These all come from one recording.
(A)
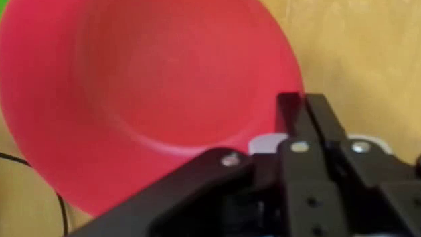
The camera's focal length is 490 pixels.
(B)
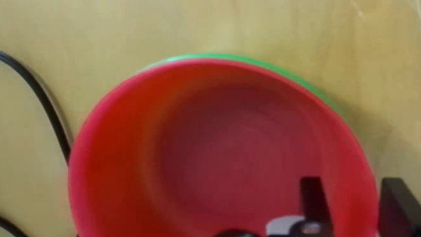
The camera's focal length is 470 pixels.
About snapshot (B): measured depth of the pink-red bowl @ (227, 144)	0.218 m
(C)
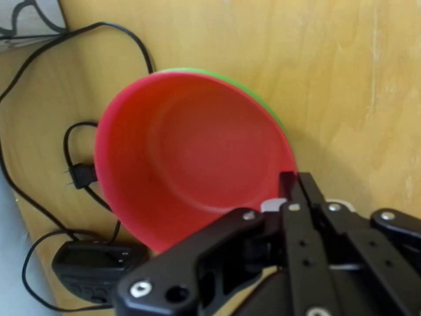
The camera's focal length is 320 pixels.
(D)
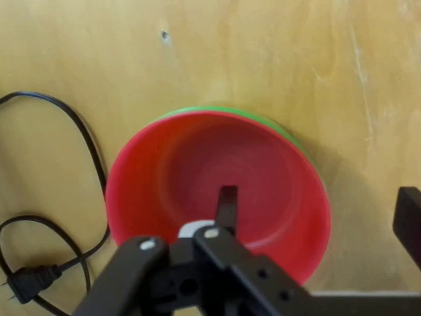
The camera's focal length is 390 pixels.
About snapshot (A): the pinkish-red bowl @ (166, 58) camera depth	0.223 m
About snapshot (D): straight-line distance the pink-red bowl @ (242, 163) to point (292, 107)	0.046 m
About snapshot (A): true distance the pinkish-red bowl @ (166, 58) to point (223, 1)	0.040 m
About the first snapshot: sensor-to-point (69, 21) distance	0.200 m
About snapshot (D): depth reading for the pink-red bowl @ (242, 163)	0.237 m
